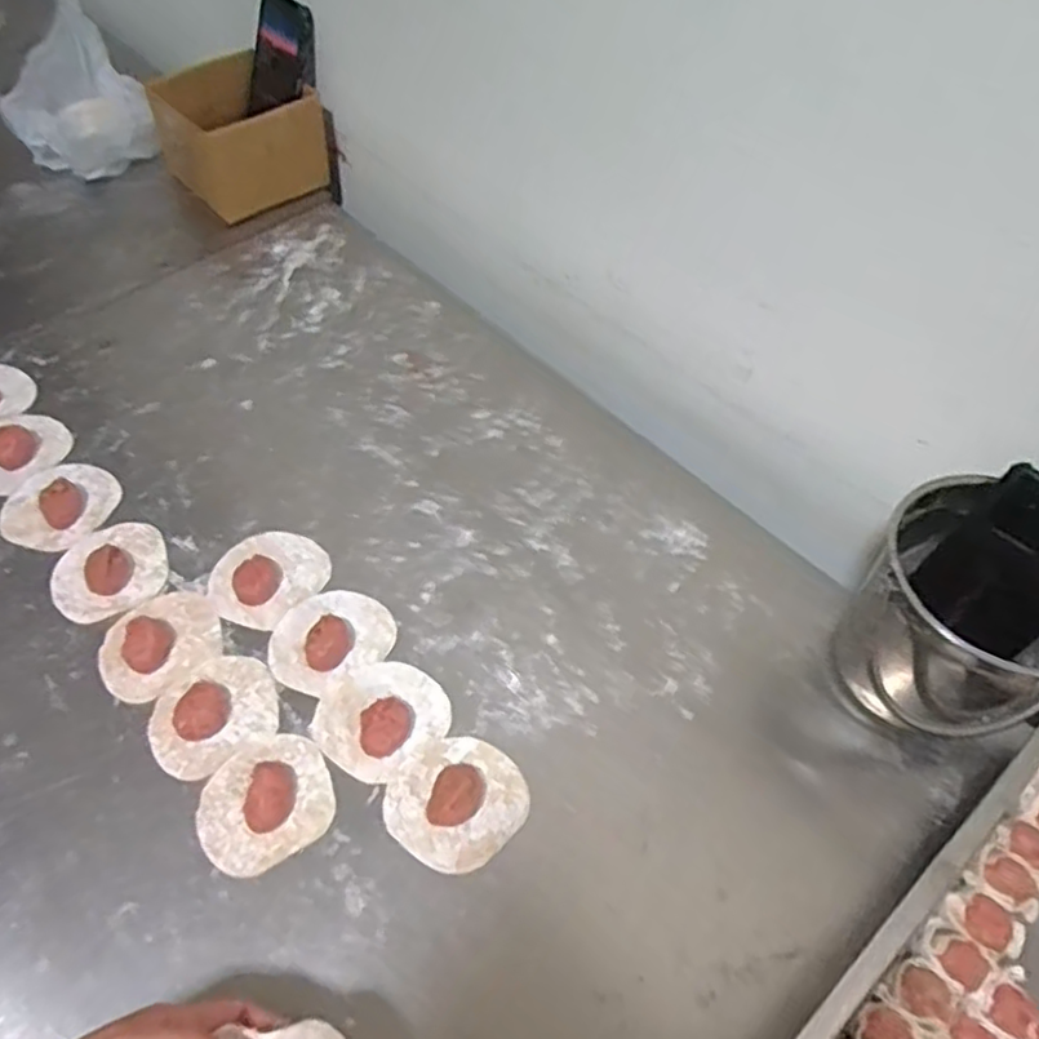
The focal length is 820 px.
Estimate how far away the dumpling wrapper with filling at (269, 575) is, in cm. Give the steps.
Edges: (220, 617), (313, 540)
Physical size ~ 9.2 cm
Apparent size = sqrt((313 - 220)**2 + (617 - 540)**2) = 121 px
Depth = focal length * physical size / apparent size = 820 * 9.2 / 121 = 62.3 cm
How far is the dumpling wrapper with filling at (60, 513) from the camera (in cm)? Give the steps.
Edges: (6, 541), (109, 472)
Physical size ~ 10.1 cm
Apparent size = sqrt((109 - 6)**2 + (541 - 472)**2) = 124 px
Depth = focal length * physical size / apparent size = 820 * 10.1 / 124 = 66.8 cm
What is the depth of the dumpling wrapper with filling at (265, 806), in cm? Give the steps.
Edges: (197, 840), (326, 762)
Physical size ~ 9.6 cm
Apparent size = sqrt((326 - 197)**2 + (840 - 762)**2) = 151 px
Depth = focal length * physical size / apparent size = 820 * 9.6 / 151 = 52.1 cm
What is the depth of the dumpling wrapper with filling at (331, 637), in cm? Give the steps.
Edges: (273, 677), (389, 611)
Physical size ~ 9.6 cm
Apparent size = sqrt((389 - 273)**2 + (677 - 611)**2) = 133 px
Depth = focal length * physical size / apparent size = 820 * 9.6 / 133 = 59.2 cm
